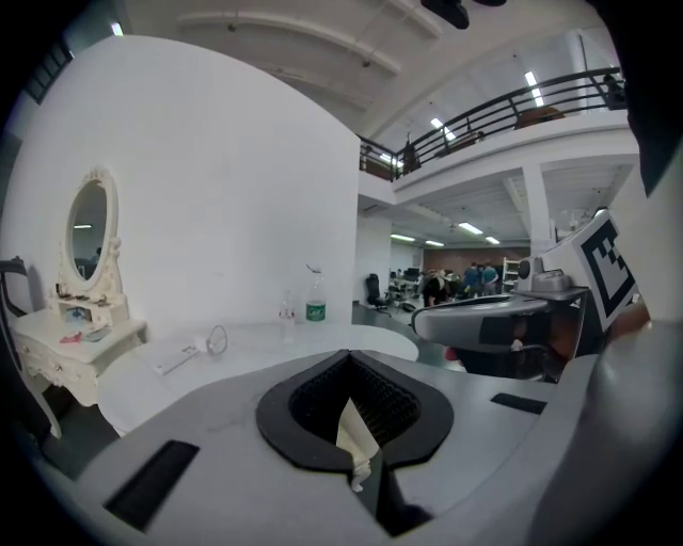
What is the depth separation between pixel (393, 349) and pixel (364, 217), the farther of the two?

350.7 cm.

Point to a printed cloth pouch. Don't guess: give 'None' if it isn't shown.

None

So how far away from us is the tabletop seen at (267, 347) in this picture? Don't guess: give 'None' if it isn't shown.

57.7 cm.

